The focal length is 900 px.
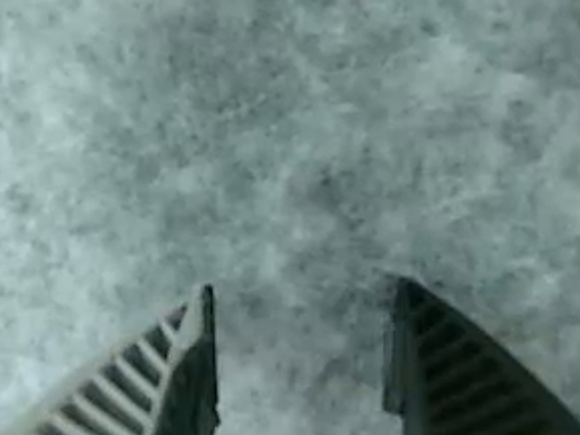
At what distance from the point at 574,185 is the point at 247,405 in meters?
0.054

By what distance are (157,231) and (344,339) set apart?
1.15 inches

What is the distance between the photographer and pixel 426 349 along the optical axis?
106 millimetres

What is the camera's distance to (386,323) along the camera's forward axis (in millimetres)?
123

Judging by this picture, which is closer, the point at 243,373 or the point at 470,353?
the point at 470,353

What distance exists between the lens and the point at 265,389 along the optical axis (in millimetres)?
126

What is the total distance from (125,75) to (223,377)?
1.71 inches

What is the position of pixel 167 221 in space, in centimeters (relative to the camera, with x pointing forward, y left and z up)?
(11.9, 1.6, -0.1)

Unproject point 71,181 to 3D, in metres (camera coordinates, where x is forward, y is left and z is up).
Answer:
(0.118, 0.028, 0.005)

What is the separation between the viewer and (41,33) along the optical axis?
0.112 meters

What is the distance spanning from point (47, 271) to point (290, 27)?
46 millimetres

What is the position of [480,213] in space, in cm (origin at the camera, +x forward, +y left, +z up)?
(11.7, -2.5, 0.1)

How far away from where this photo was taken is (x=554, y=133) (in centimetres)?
11.4

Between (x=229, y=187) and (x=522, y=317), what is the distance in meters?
0.043

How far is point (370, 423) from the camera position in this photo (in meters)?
0.127

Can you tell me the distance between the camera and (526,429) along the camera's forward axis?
9.1 centimetres

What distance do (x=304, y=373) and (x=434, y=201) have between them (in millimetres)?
30

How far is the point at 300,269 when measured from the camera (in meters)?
0.121

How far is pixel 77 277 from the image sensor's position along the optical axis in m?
0.122
